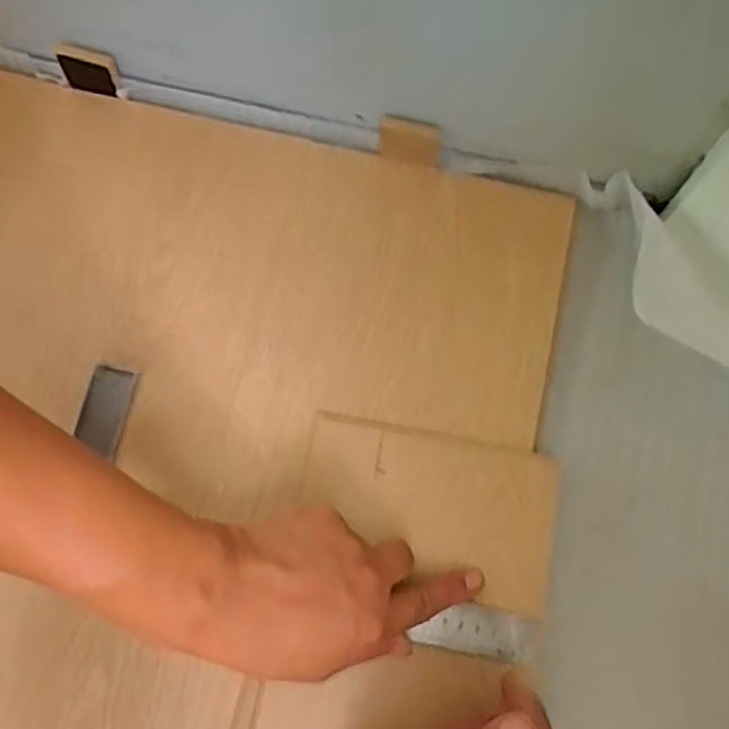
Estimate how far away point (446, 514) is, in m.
0.432
